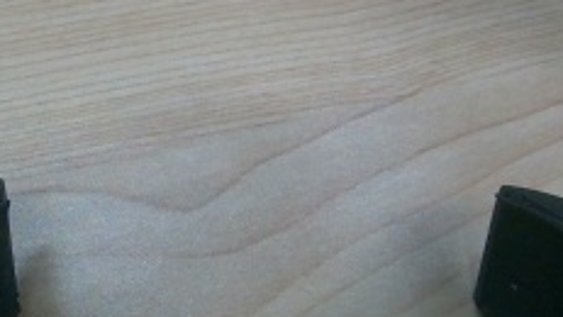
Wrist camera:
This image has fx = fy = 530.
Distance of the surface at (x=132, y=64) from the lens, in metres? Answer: Maybe 0.119 m.
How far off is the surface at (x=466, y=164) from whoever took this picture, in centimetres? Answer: About 11.8 cm.
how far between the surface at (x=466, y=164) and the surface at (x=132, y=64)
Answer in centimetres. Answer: My estimate is 7.5 cm.
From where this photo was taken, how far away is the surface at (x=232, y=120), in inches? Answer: Roughly 4.5 in.
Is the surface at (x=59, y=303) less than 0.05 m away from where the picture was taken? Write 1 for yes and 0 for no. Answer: 0
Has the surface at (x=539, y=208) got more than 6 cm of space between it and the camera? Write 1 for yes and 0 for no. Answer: 1
